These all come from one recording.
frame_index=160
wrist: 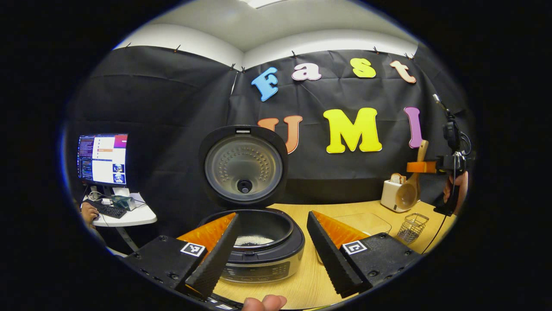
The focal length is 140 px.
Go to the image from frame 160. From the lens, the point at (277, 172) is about 33.7cm away.
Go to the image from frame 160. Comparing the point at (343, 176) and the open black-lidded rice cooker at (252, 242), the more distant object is the point at (343, 176).
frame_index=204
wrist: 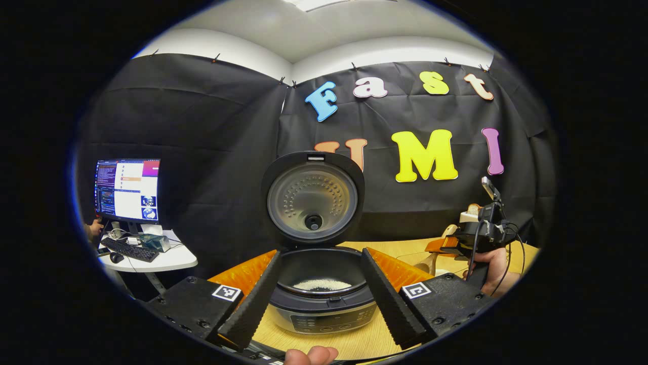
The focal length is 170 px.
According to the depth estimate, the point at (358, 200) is 33.7cm from the camera.
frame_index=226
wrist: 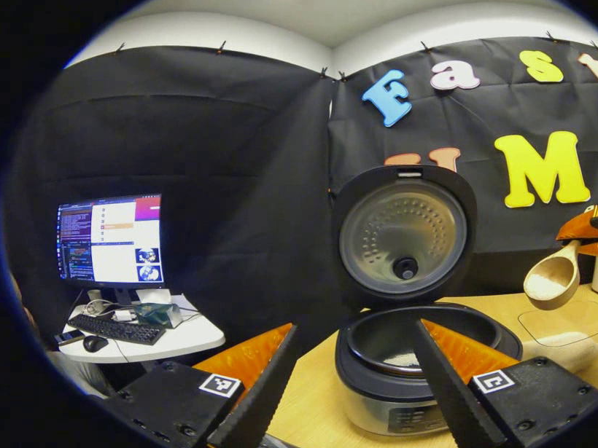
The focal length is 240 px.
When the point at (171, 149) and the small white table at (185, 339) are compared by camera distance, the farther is the point at (171, 149).
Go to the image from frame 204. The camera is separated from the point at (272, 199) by 30.9cm.
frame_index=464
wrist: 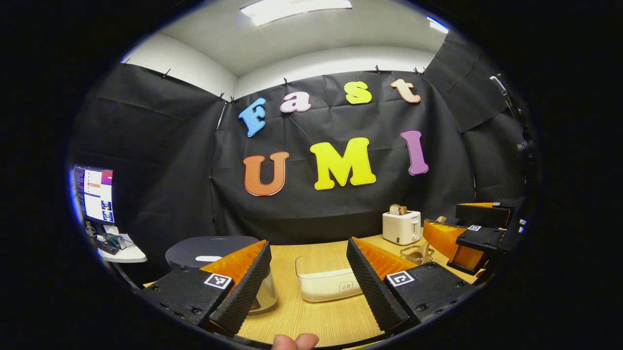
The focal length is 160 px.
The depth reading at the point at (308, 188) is 79.5cm.
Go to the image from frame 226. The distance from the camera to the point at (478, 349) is 7.4cm.
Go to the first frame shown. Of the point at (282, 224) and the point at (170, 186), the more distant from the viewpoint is the point at (170, 186).
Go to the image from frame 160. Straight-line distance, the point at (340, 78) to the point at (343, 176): 67.4cm.
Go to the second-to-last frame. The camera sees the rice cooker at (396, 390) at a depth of 13.7cm.
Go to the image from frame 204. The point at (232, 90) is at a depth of 69.8cm.
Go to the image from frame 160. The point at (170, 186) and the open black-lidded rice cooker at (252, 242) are 71.2cm apart.
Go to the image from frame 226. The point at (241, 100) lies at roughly 81.6cm from the camera.
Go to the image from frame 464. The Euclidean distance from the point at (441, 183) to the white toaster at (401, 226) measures 40.0cm.
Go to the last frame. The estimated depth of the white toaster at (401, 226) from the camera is 50.7cm.
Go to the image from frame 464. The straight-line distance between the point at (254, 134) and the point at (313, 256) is 89.0cm.
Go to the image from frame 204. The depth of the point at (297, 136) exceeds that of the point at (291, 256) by 66.1cm.
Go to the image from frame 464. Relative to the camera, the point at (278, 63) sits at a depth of 134.1cm.
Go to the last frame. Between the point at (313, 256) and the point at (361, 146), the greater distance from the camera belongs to the point at (361, 146).
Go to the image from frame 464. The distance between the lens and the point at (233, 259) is 9.6cm.
